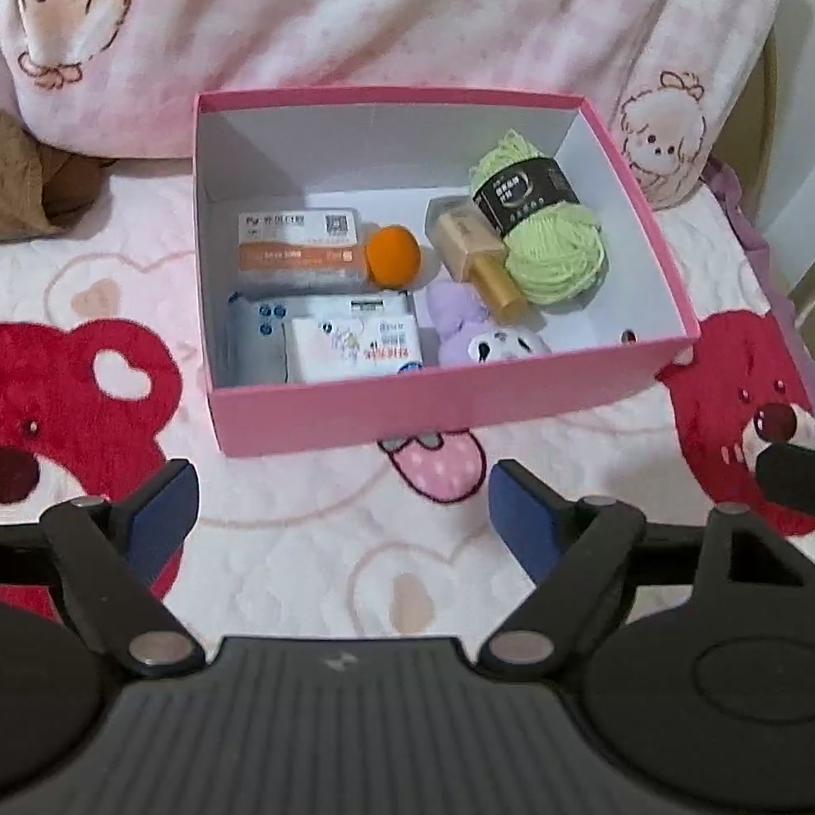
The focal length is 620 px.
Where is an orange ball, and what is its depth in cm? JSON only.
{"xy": [393, 258], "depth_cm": 40.7}
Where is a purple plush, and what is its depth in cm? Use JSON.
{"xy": [482, 339], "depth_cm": 38.1}
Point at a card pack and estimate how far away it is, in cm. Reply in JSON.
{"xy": [299, 250], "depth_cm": 40.0}
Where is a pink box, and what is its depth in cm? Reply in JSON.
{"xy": [414, 407], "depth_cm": 33.0}
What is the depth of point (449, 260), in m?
0.417
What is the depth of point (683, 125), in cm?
44.0
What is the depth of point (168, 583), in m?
0.320
